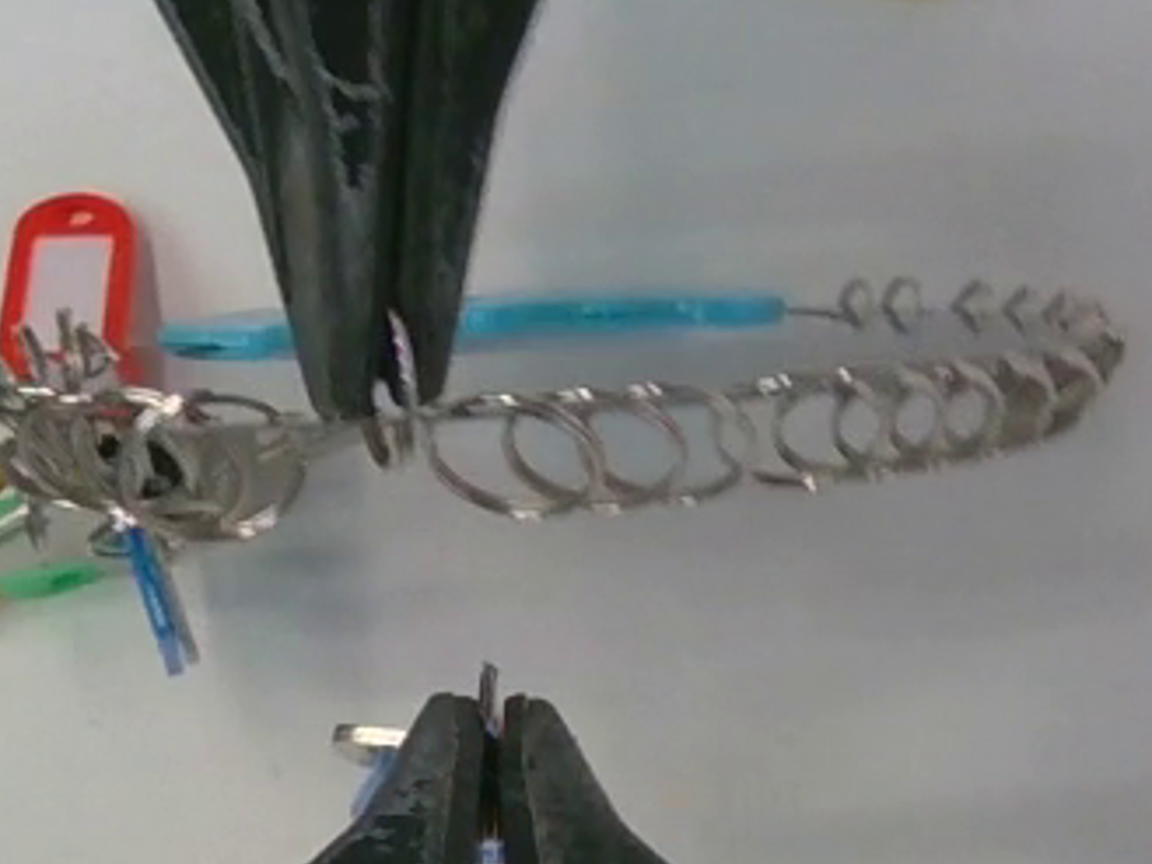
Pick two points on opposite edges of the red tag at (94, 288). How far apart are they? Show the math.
Physical size ≈ 2.6 cm
Endpoints: (5, 288), (145, 288)
Size in pixels = 145 − 5 = 140 px
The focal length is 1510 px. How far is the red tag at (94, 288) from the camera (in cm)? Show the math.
Depth = focal length × physical size ÷ size in pixels = 1510 × 2.6 ÷ 140 = 28.0 cm
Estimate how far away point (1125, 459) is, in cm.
31.4
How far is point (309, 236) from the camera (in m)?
0.16
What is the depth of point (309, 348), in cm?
16.8
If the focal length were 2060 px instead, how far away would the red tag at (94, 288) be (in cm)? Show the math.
Depth = focal length × physical size ÷ size in pixels = 2060 × 2.6 ÷ 140 = 38.3 cm
